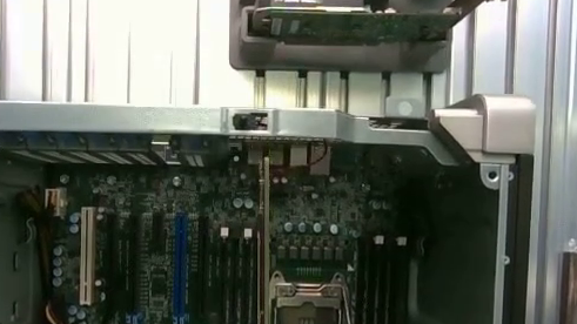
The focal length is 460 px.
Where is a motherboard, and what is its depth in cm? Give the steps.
Pixel: (269, 248)
Endpoints: (57, 297), (406, 257)
Span in pixels = √((406 − 57)² + (297 − 257)²) = 351 px
True span ≈ 31.5 cm
Depth = focal length × true span / span in pixels = 460 × 31.5 / 351 = 41.3 cm
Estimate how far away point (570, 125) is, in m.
0.44
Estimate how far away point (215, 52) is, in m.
0.43
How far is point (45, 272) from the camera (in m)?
0.41
